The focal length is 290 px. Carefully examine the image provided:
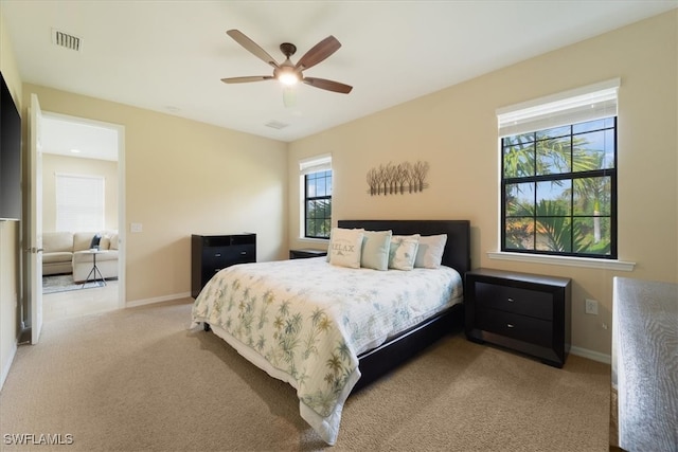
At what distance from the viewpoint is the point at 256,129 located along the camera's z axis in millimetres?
4898

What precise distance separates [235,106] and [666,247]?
15.0 feet

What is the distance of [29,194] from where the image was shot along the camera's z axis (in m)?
2.87

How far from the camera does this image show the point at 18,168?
2.24 m

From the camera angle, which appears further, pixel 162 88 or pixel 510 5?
pixel 162 88

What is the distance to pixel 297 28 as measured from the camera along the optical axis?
2318mm

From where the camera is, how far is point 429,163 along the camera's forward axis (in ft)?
11.6

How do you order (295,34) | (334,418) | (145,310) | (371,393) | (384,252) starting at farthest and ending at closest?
(145,310)
(384,252)
(295,34)
(371,393)
(334,418)

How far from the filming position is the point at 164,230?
4.18m

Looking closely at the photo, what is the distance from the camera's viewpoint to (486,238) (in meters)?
3.07

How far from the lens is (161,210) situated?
4160 mm

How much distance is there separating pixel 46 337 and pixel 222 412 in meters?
2.46

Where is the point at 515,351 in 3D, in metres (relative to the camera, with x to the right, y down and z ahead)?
(1.55, 1.11, 2.54)

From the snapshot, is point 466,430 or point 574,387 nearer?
point 466,430

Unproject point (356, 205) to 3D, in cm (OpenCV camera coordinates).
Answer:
(27, -31, 445)

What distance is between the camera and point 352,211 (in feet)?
14.8

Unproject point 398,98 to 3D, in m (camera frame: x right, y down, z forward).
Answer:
(0.77, -1.63, 3.70)

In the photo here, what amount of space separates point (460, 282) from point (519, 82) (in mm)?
2072

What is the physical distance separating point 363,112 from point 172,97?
8.24 feet

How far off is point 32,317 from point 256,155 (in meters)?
3.57

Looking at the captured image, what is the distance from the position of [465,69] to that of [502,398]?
2948mm

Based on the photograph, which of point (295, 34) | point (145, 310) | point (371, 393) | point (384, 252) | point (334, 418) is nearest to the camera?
point (334, 418)

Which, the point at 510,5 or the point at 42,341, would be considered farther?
the point at 42,341
